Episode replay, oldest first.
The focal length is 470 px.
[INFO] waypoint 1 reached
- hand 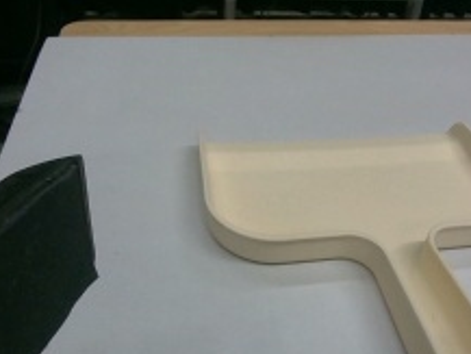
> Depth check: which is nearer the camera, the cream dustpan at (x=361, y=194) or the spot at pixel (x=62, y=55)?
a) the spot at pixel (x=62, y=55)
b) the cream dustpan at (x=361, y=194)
b)
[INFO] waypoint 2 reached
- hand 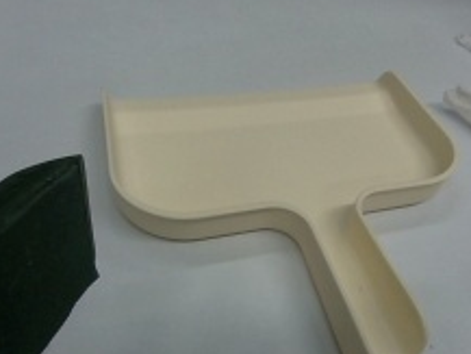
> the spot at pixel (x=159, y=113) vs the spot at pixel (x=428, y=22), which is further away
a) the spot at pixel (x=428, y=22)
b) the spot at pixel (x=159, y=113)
a)
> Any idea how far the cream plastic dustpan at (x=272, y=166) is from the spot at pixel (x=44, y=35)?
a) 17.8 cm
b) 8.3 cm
a)
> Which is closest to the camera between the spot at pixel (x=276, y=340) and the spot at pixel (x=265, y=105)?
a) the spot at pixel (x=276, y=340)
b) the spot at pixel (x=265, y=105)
a)
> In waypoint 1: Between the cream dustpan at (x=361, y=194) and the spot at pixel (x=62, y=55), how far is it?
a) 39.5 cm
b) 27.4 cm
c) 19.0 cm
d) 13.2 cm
b)
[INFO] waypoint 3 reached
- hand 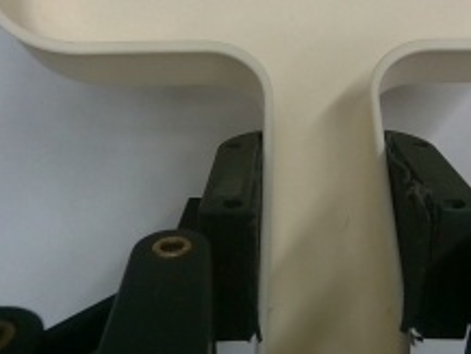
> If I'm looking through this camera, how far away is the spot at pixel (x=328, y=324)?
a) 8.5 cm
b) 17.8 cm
a)
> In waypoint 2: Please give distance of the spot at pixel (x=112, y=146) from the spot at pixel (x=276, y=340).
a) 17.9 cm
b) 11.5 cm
b)
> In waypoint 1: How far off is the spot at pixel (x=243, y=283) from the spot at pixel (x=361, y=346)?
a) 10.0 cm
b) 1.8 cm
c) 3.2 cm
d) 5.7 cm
d)
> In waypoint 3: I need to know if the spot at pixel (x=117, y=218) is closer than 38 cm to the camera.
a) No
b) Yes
b)
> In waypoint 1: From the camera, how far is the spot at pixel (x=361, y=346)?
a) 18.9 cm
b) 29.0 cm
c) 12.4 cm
a)
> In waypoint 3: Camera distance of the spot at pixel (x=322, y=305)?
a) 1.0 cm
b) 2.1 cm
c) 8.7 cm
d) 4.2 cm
c)
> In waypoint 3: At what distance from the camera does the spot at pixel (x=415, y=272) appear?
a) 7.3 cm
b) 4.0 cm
a)
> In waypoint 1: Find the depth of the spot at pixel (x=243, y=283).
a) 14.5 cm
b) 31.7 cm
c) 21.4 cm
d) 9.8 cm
c)
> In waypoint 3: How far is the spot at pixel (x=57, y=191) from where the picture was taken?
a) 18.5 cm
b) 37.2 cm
a)
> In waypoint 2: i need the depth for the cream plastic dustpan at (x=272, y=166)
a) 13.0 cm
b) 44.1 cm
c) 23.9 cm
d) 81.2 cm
c)
